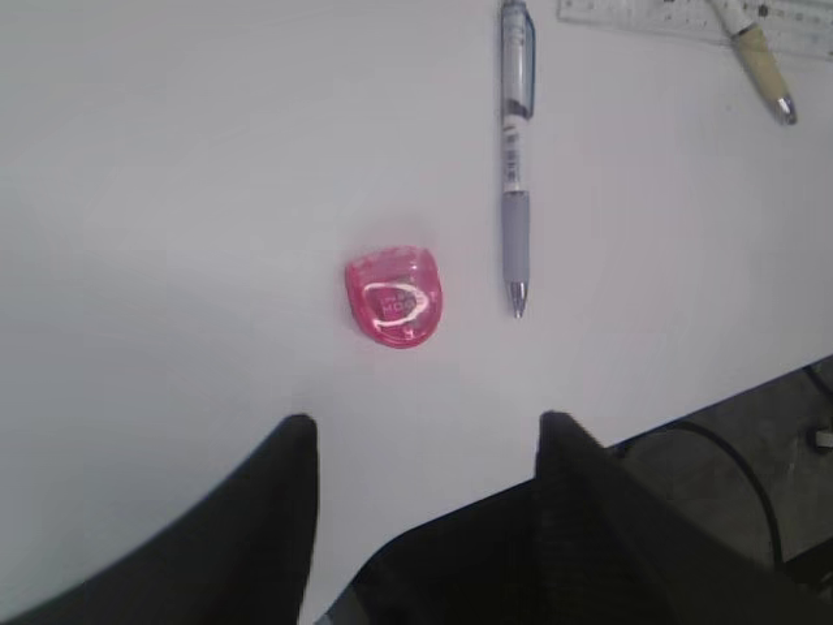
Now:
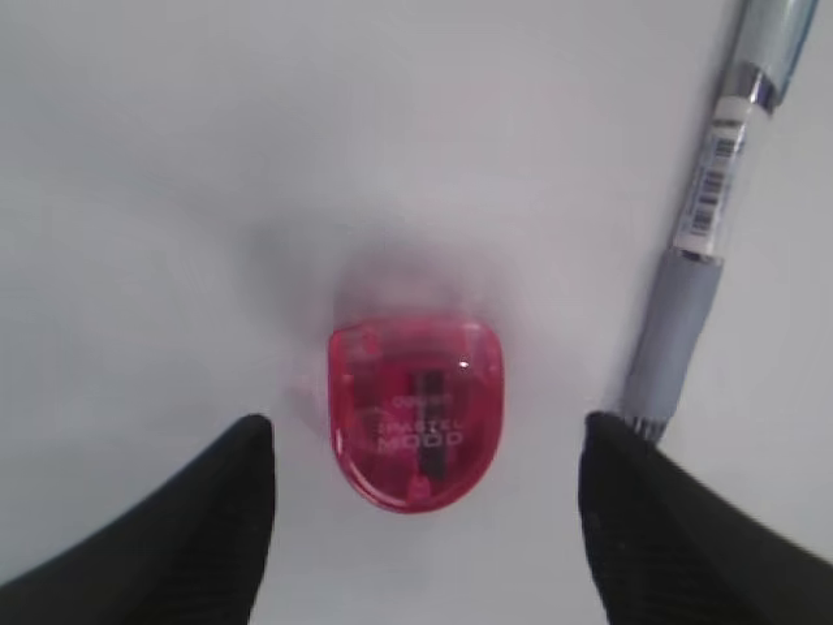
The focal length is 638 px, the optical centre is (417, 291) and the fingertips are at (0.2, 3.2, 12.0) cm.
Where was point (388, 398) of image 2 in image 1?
[381, 290]
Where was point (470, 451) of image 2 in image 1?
[429, 310]
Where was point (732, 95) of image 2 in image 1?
[508, 114]
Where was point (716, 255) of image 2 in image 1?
[523, 190]
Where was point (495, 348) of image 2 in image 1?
[429, 257]
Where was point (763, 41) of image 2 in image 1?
[514, 88]
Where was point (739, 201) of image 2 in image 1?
[528, 163]
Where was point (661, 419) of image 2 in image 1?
[524, 280]
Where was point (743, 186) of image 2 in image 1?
[526, 155]
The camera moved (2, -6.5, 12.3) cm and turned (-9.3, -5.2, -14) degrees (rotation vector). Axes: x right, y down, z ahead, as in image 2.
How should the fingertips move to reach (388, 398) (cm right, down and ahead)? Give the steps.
Match in image 1: (381, 290)
Lens distortion: small
Corrected for the turn = (381, 290) rotated by (9.3, 5.2, 14) degrees = (452, 185)
Parallax in y = 185 − 398 = -213 px
Pixels from centre = 185 − 291 = -106 px
Depth = (focal length × move down − pixels from centre × move ahead) ÷ parallax = (638 × (-6.5) − (-106) × 12.3) ÷ (-213) = (-4147 − (-1303.8)) ÷ (-213) = -2843.2 ÷ (-213) = 13.3 cm
Right of the camera = (x − centre x) × depth ÷ focal length = (388 − 417) × 13.3 ÷ 638 = -0.6 cm
Down from the camera = (y − centre y) × depth ÷ focal length = (398 − 291) × 13.3 ÷ 638 = 2.2 cm
From the fingertips = (right, down, depth) − fingertips = (-0.6, 2.2, 13.3) − (0.2, 3.2, 12.0) = (-0.8, -1.0, 1.3) cm
If I closed now, would that point be between the fingertips? no
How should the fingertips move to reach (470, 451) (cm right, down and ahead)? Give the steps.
Match in image 1: (429, 310)
Lens distortion: small
Corrected for the turn = (429, 310) rotated by (9.3, 5.2, 14) degrees = (495, 216)
Parallax in y = 216 − 451 = -235 px
Pixels from centre = 216 − 291 = -75 px
Depth = (focal length × move down − pixels from centre × move ahead) ÷ parallax = (638 × (-6.5) − (-75) × 12.3) ÷ (-235) = (-4147 − (-922.5)) ÷ (-235) = -3224.5 ÷ (-235) = 13.7 cm
Right of the camera = (x − centre x) × depth ÷ focal length = (470 − 417) × 13.7 ÷ 638 = 1.1 cm
Down from the camera = (y − centre y) × depth ÷ focal length = (451 − 291) × 13.7 ÷ 638 = 3.4 cm
From the fingertips = (right, down, depth) − fingertips = (1.1, 3.4, 13.7) − (0.2, 3.2, 12.0) = (0.9, 0.2, 1.7) cm
If I closed now, would that point be between the fingertips? maybe
